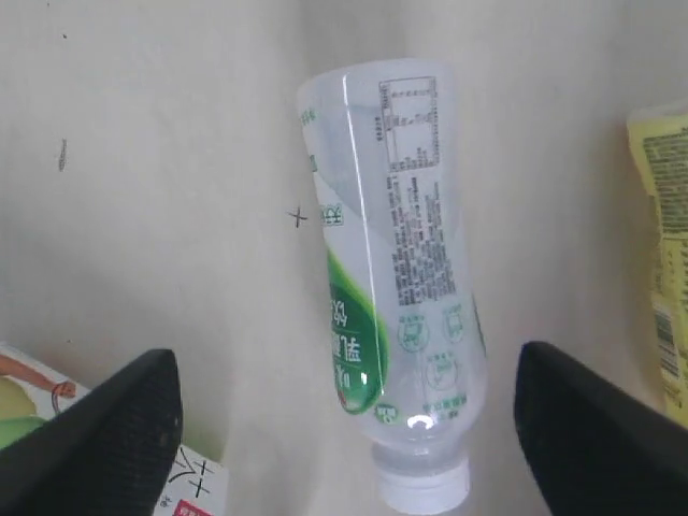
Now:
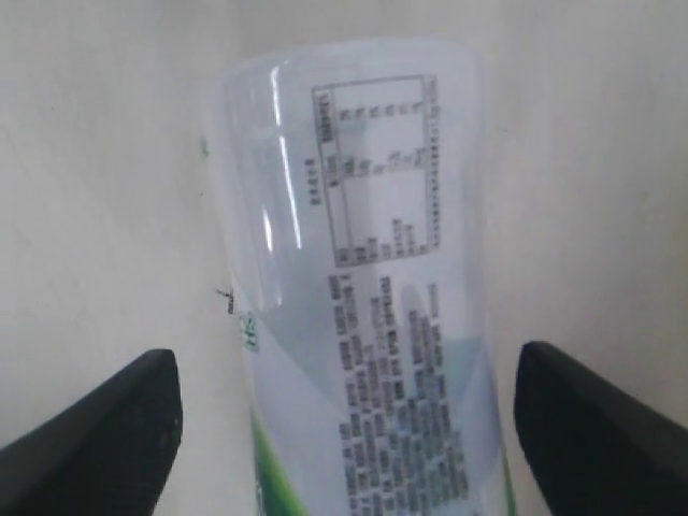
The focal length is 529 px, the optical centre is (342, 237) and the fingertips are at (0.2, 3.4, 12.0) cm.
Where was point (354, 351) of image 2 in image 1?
[399, 216]
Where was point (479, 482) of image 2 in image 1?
[460, 287]
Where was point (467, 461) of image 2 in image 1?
[454, 276]
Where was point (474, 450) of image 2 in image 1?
[459, 272]
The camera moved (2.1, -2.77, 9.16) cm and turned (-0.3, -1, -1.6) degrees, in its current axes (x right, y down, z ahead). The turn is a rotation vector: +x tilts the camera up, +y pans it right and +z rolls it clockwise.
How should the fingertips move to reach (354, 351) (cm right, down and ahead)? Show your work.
In image 1: (399, 216)
Lens distortion: small
With the camera's turn undone = (399, 216) rotated by (0.3, 1, 1.6) degrees = (409, 215)
Disparity in y = 215 − 351 = -136 px
Pixels from centre = 215 − 237 = -22 px
Depth = (focal length × move down − pixels from centre × move ahead) / disparity = (529 × (-2.77) − (-22) × 9.16) / (-136) = (-1465.33 − (-201.52)) / (-136) = -1263.81 / (-136) = 9.3 cm
Right of the camera = (x − centre x) × depth / focal length = (354 − 342) × 9.3 / 529 = 0.2 cm
Down from the camera = (y − centre y) × depth / focal length = (351 − 237) × 9.3 / 529 = 2.0 cm
Offset = (right, down, depth) − fingertips = (0.2, 2.0, 9.3) − (0.2, 3.4, 12.0) = (0.0, -1.4, -2.7) cm
Is that point where the fingertips would close? no
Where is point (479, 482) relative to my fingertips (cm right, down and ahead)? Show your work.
In image 1: (460, 287)
Lens distortion: small
With the camera's turn undone = (460, 287) rotated by (0.3, 1, 1.6) degrees = (468, 288)
Disparity in y = 288 − 482 = -194 px
Pixels from centre = 288 − 237 = 51 px
Depth = (focal length × move down − pixels from centre × move ahead) / disparity = (529 × (-2.77) − 51 × 9.16) / (-194) = (-1465.33 − 467.16) / (-194) = -1932.49 / (-194) = 10.0 cm
Right of the camera = (x − centre x) × depth / focal length = (479 − 342) × 10.0 / 529 = 2.6 cm
Down from the camera = (y − centre y) × depth / focal length = (482 − 237) × 10.0 / 529 = 4.6 cm
Offset = (right, down, depth) − fingertips = (2.6, 4.6, 10.0) − (0.2, 3.4, 12.0) = (2.4, 1.2, -2.0) cm
Is that point where the fingertips would close? maybe
